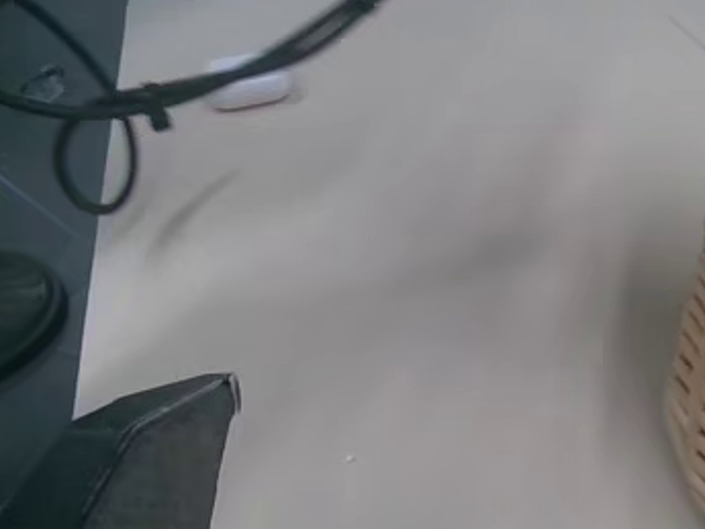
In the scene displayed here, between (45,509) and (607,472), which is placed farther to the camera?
(607,472)

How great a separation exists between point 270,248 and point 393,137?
0.115 m

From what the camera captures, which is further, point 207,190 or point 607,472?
point 207,190

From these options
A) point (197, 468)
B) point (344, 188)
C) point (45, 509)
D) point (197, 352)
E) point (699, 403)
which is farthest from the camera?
point (344, 188)

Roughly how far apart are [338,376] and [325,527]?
0.229ft

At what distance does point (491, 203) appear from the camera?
0.407 m

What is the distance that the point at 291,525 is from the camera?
26.8 cm

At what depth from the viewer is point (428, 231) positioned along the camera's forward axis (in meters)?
0.392

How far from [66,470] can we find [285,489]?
8.55 inches

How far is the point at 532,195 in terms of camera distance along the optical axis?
0.410 metres

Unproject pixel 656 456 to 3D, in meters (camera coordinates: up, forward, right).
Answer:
(-0.068, 0.271, 0.107)

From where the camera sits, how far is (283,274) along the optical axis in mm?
375

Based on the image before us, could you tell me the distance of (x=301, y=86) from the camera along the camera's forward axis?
0.518 m

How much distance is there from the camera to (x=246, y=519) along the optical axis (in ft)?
0.888

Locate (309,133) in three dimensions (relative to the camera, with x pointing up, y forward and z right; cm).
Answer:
(7.4, 47.3, -2.3)

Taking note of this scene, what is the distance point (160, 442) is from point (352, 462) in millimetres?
214

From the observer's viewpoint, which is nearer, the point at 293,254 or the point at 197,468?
the point at 197,468

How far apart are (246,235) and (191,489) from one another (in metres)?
0.318

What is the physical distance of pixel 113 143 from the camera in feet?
1.567

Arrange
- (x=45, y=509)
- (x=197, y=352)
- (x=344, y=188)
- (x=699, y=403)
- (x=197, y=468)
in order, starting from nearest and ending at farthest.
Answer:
(x=45, y=509)
(x=197, y=468)
(x=699, y=403)
(x=197, y=352)
(x=344, y=188)

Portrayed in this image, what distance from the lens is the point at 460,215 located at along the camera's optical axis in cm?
40.1

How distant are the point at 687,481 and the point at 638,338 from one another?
77mm

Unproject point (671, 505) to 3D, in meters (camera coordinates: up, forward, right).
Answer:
(-0.081, 0.255, 0.107)
